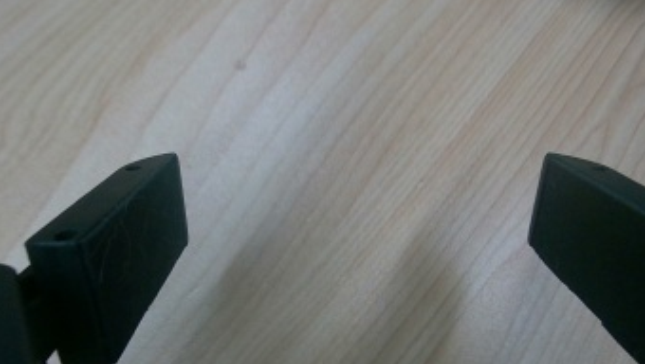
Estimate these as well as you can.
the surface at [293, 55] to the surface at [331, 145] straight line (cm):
4
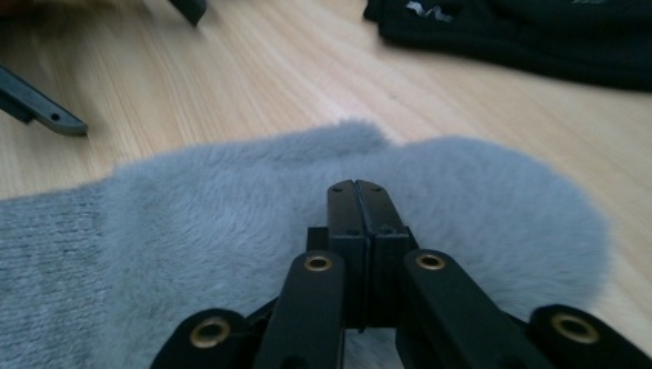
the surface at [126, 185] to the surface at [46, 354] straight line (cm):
7
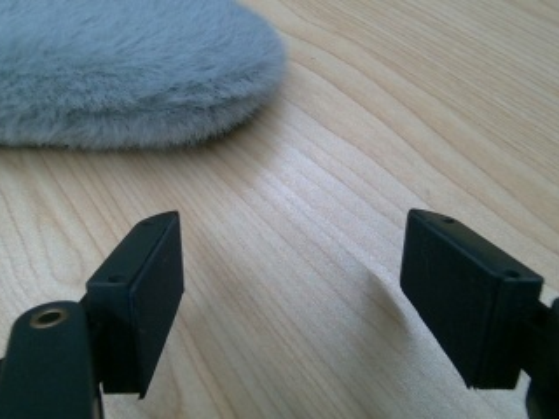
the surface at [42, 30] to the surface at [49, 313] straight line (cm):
10
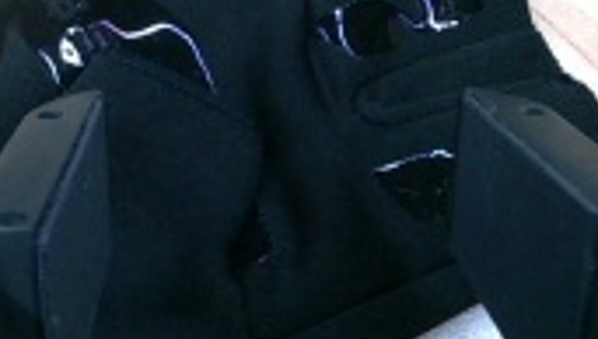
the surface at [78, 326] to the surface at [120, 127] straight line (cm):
4
